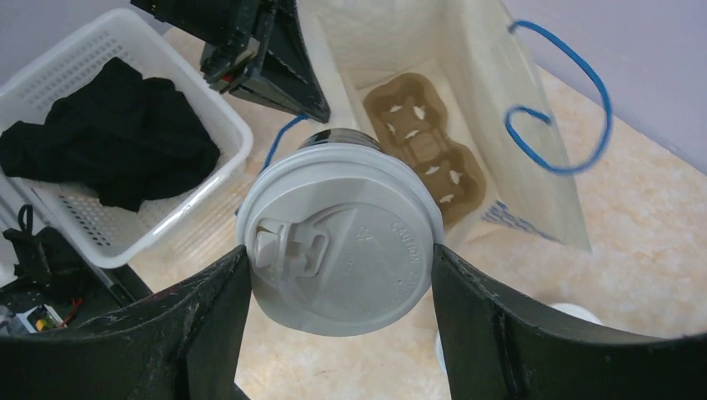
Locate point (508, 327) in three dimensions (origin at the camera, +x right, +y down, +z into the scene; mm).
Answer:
(33, 27, 76)

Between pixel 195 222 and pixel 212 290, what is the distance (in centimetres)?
51.4

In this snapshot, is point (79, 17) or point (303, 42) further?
point (79, 17)

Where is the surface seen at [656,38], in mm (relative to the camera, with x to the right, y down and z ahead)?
(400, -216, 471)

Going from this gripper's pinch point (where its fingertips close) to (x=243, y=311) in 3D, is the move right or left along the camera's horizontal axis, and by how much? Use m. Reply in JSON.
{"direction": "left", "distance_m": 0.034}

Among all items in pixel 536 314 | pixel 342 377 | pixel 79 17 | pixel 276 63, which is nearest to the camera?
pixel 536 314

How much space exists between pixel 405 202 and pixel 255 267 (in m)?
0.062

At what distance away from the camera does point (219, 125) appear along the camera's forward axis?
0.547 metres

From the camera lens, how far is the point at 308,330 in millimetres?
151

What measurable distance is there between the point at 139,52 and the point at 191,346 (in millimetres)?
658

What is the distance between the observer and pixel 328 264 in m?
0.139

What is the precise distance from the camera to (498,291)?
0.316 feet

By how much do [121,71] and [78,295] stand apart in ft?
1.103

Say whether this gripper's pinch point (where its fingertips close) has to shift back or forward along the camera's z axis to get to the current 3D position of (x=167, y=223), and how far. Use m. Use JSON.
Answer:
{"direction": "forward", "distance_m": 0.311}

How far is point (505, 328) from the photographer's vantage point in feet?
0.256

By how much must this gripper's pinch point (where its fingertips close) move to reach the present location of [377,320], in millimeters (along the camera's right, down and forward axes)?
(14, 29, 2)

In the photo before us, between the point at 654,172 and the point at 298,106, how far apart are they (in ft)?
1.930

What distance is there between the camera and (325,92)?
30.9 centimetres

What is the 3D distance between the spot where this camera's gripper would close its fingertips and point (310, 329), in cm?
3.6

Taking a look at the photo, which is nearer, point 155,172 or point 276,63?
point 276,63

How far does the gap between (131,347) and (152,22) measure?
80.1cm

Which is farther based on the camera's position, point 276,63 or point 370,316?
point 276,63

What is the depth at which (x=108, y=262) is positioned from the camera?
45.0 cm

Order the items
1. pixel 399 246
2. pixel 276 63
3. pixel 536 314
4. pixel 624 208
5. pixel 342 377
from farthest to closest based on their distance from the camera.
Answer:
pixel 624 208 > pixel 342 377 > pixel 276 63 > pixel 399 246 > pixel 536 314

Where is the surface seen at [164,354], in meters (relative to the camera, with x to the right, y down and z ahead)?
(-0.039, 0.031, 0.073)

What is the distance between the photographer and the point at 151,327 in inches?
2.71

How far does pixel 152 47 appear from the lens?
1.836 ft
